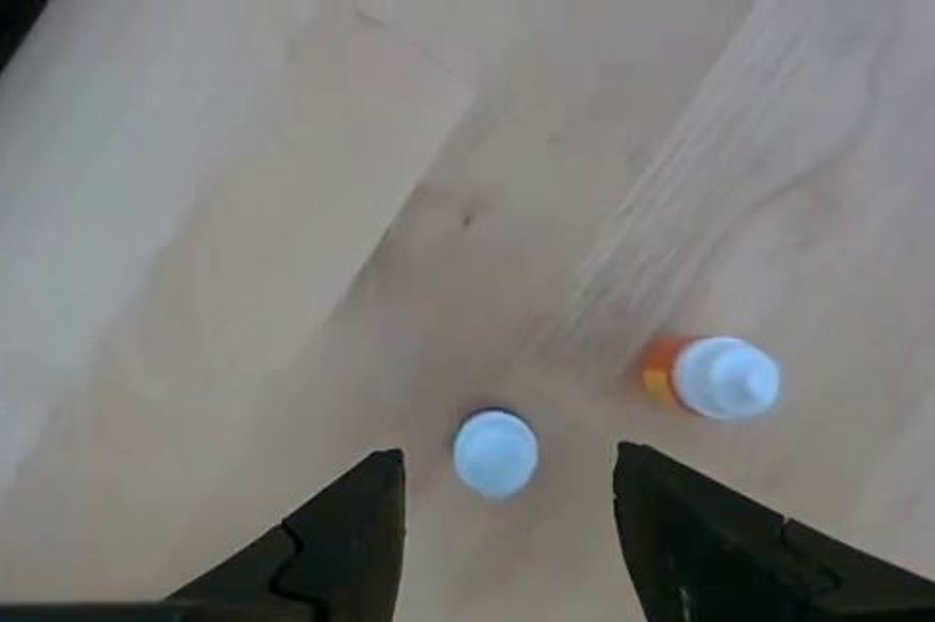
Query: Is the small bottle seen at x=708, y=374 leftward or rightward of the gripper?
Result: Right.
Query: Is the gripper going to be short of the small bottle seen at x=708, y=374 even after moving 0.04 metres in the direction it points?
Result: No.
